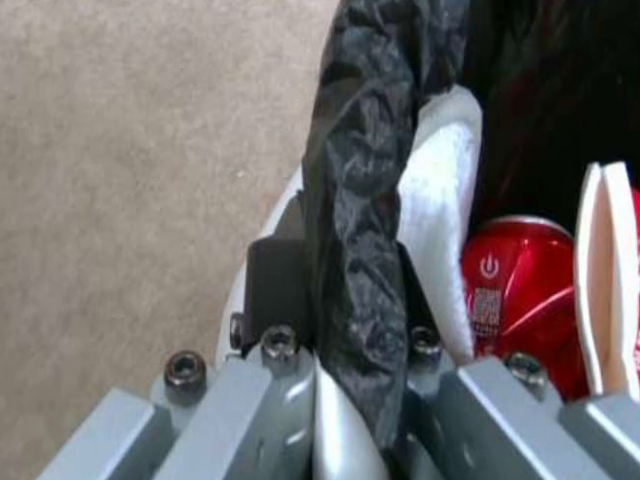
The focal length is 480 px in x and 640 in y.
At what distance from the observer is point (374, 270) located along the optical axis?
93 millimetres

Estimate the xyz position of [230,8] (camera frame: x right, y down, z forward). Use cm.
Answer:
(-12.4, -24.1, 64.8)

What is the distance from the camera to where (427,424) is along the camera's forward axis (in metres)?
0.093

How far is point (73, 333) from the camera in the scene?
410 mm

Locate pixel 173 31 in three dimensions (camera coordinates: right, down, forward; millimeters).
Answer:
(-185, -198, 587)

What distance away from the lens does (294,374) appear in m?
0.090

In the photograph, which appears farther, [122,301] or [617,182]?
[122,301]

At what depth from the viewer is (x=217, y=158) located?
551 millimetres

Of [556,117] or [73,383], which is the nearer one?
[556,117]

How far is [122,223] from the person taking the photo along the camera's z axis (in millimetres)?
468

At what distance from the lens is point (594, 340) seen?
0.156 metres

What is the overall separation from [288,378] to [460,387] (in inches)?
1.19

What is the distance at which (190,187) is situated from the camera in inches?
20.47

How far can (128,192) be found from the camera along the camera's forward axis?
0.483 m

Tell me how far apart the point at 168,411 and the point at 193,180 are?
462mm

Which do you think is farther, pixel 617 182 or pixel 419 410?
pixel 617 182

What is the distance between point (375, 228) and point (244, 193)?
466 mm

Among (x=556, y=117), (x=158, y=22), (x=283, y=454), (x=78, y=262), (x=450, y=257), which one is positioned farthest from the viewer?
(x=158, y=22)

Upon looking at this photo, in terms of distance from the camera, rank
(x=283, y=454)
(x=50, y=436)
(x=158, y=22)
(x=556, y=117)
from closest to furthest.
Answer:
1. (x=283, y=454)
2. (x=556, y=117)
3. (x=50, y=436)
4. (x=158, y=22)

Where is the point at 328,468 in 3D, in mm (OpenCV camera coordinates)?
(1, 30, 85)

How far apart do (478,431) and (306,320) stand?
37 millimetres

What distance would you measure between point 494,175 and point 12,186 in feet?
1.396
